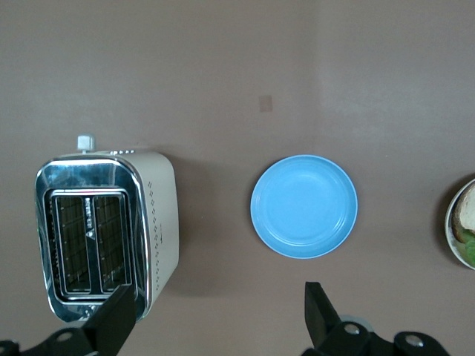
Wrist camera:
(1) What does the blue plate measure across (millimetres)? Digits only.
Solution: 201
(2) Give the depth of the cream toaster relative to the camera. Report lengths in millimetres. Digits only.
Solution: 400
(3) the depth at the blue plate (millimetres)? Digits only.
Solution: 554
